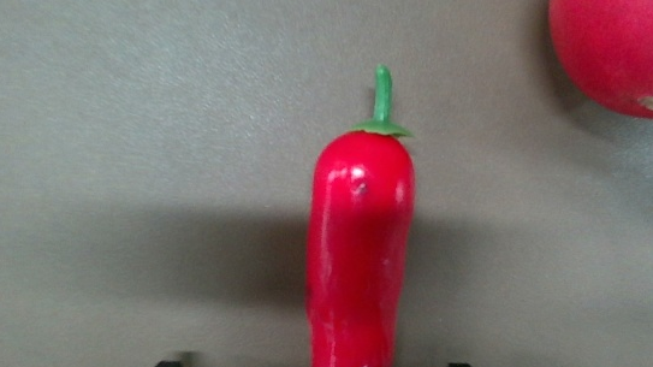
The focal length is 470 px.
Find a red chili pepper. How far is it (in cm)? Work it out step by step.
Pixel: (361, 213)
Edges: (308, 272), (403, 274)
Size in the image = √((403 - 308)² + (274 - 272)²) = 95 px
Real size ≈ 3.0 cm
Distance = focal length · real size / size in the image = 470 · 3.0 / 95 = 14.8 cm
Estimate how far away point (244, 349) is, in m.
0.159
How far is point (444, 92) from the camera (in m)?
0.165
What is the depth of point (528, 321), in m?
0.175
